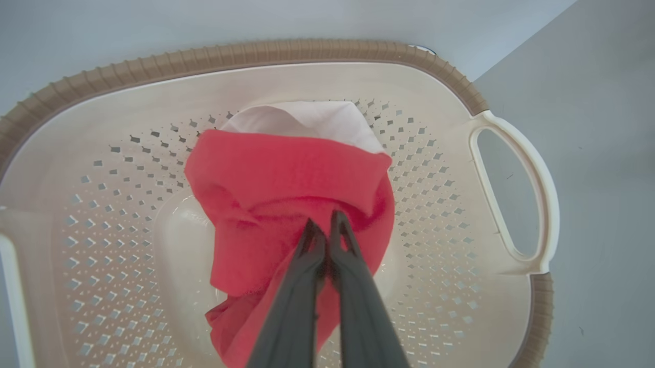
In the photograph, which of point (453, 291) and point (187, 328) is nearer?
point (453, 291)

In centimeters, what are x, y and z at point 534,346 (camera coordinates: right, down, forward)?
(11.7, 8.5, 13.7)

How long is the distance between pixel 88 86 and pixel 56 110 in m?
0.02

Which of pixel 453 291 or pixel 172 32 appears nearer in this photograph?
pixel 172 32

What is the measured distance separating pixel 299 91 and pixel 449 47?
0.13 meters

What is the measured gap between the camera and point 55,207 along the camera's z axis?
169 millimetres

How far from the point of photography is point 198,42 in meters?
0.15

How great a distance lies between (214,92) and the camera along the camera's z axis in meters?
0.17

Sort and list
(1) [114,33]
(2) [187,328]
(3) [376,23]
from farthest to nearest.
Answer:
1. (2) [187,328]
2. (3) [376,23]
3. (1) [114,33]

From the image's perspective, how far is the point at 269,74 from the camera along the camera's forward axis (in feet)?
0.56

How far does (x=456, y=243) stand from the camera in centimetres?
18.7

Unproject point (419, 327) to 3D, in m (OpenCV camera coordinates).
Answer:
(0.072, 0.104, 0.198)

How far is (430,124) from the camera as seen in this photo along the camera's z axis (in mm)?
183

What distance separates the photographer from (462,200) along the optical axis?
0.590 ft

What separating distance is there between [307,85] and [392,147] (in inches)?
3.43

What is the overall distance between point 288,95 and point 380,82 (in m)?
0.07

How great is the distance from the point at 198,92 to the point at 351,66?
10.7 cm

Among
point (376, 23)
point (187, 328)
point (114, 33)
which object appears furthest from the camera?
point (187, 328)

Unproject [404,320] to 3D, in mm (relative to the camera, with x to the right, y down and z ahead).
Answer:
(65, 105, 214)

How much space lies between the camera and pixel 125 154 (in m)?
0.19

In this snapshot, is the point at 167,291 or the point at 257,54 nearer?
the point at 257,54

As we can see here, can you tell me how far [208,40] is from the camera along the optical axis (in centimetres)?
14.6

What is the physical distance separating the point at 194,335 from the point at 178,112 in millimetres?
205
